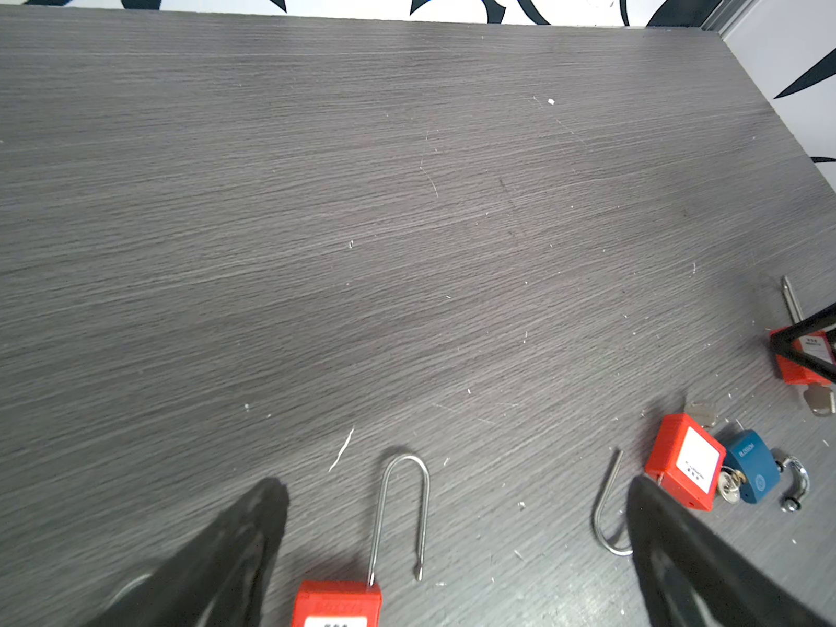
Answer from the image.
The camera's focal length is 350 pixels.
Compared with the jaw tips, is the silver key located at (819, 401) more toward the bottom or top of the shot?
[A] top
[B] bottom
[A] top
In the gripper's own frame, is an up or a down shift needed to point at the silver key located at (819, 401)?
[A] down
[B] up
[A] down
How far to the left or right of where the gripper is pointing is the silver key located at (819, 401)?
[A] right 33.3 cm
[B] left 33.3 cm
[A] right 33.3 cm
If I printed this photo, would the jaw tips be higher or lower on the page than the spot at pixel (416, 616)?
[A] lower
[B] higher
[B] higher
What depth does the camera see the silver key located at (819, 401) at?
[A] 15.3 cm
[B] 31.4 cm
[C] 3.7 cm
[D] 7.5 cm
[B] 31.4 cm
